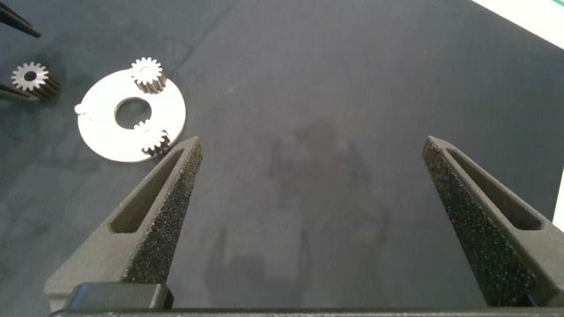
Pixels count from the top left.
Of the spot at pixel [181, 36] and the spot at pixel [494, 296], the spot at pixel [181, 36] is lower.
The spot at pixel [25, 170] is 0 millimeters above the table.
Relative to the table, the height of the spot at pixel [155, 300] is 316 millimeters.
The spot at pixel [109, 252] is 307 millimeters above the table.
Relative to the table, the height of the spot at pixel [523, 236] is 317 millimeters.
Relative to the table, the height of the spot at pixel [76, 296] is 315 millimeters.
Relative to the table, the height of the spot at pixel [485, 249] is 305 millimeters.
